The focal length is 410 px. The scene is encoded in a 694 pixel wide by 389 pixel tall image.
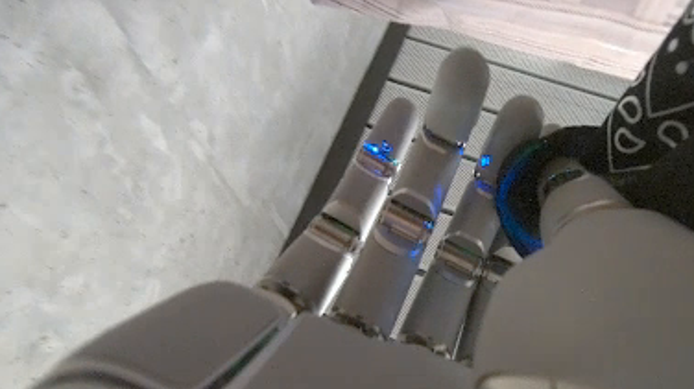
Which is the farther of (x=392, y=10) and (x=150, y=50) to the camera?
(x=150, y=50)

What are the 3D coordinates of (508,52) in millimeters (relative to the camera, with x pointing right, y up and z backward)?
(604, 486, -1499)

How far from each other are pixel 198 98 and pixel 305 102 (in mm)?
398

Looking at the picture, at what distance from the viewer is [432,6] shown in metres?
0.556

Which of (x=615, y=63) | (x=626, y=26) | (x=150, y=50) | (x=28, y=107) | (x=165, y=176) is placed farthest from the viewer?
(x=165, y=176)

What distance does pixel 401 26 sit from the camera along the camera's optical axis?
159.9 cm

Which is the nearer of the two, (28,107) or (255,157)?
(28,107)

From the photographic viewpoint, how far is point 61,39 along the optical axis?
0.572 m

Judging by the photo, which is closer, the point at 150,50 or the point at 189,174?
the point at 150,50

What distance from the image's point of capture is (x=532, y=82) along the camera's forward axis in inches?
56.23

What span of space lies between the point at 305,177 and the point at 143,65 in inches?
24.73

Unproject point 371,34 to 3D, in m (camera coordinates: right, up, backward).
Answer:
(0.102, 0.497, -1.482)

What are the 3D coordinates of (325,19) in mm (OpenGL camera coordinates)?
(-38, 409, -1151)

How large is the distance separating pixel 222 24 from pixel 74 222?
376 millimetres

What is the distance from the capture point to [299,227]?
125.7 centimetres

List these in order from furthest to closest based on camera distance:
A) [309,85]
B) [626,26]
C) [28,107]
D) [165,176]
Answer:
[309,85] → [165,176] → [28,107] → [626,26]

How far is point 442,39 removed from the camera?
5.134 feet

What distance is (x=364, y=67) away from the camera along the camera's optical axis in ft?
4.903

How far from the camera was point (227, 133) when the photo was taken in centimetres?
89.2

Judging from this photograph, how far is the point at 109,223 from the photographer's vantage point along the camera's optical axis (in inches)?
27.00

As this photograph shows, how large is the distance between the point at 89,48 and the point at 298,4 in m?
0.510

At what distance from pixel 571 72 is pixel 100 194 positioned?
1.444 metres

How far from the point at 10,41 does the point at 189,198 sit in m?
0.342
